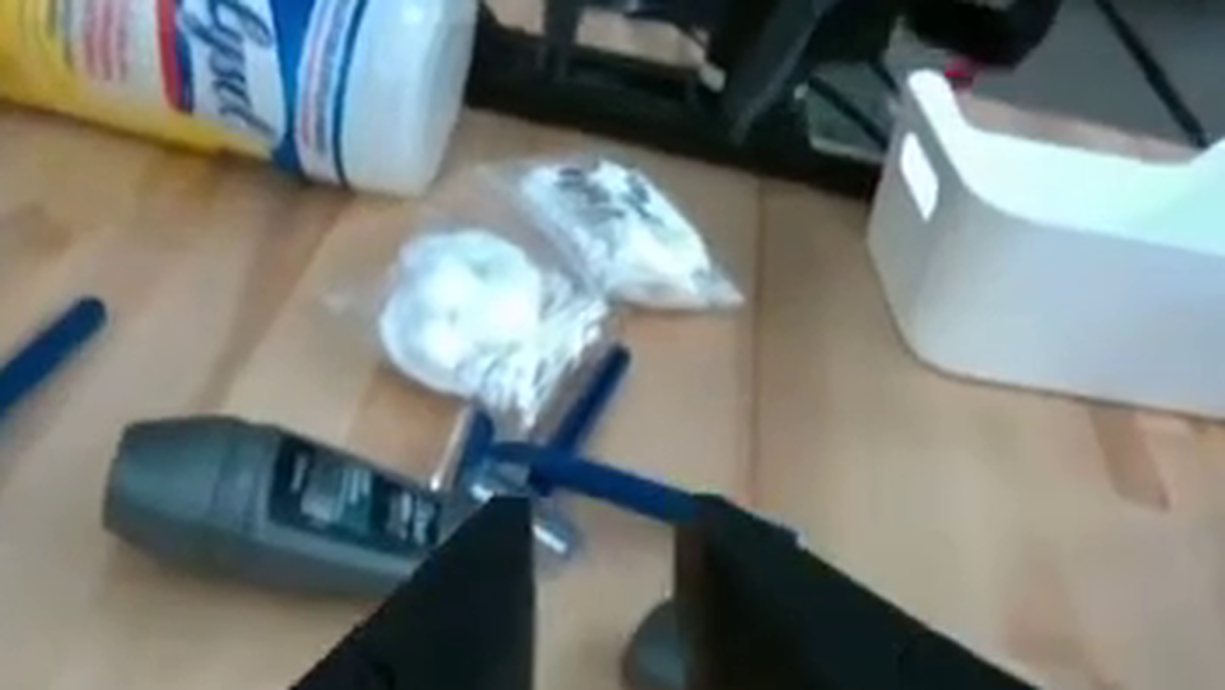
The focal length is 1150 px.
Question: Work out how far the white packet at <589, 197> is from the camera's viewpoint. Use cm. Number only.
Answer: 46.1

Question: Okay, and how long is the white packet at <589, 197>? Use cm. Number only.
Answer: 8.7

